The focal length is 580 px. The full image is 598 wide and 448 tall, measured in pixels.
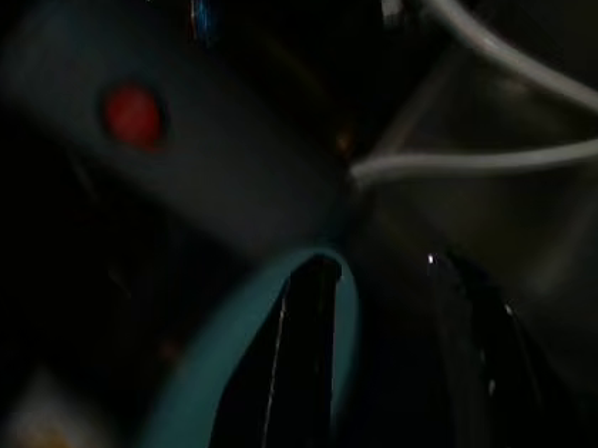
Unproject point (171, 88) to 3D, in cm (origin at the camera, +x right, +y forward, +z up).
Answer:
(-8.6, 39.5, 9.2)

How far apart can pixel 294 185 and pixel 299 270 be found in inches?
12.89

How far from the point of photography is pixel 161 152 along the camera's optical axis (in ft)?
1.30

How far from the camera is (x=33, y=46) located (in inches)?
14.55

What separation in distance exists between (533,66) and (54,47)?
293 mm

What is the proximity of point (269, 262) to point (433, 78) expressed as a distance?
0.23 meters

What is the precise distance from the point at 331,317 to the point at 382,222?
382 mm

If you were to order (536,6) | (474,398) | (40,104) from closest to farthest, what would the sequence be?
(474,398)
(40,104)
(536,6)

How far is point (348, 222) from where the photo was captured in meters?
0.45

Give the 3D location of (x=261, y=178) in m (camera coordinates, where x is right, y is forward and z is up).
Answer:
(-0.027, 0.419, 0.033)

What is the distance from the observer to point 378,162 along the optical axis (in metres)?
0.45

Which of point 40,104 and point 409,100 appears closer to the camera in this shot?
point 40,104

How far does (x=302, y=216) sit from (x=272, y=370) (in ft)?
1.16

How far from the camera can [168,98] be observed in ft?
1.29

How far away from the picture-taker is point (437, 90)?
0.49 metres

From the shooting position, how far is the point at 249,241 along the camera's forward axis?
16.47 inches

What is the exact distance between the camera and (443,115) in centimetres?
48.8

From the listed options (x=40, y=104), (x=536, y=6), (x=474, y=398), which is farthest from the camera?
(x=536, y=6)

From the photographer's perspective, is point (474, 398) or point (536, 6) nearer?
point (474, 398)

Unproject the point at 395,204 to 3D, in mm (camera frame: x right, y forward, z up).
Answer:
(79, 469, 17)

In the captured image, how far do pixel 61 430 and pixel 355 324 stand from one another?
1.015 ft

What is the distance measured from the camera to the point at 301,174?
43.0cm
